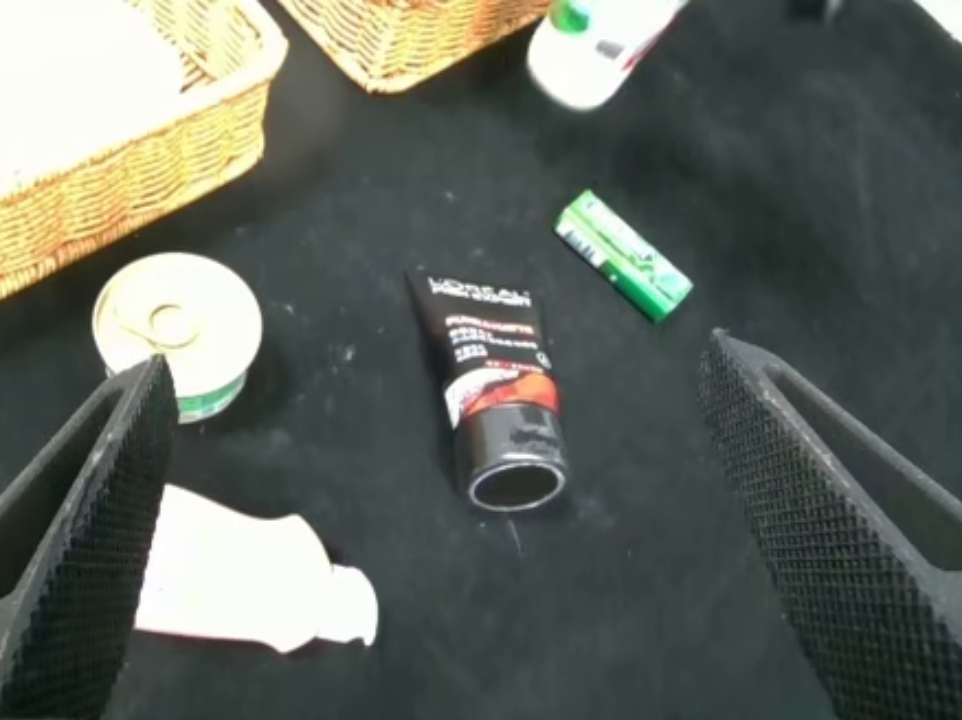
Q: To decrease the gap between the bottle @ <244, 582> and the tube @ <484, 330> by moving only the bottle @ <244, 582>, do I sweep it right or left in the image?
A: right
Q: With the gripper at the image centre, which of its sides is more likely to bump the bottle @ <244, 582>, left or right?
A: left
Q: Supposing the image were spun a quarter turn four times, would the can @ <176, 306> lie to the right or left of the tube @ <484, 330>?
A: left
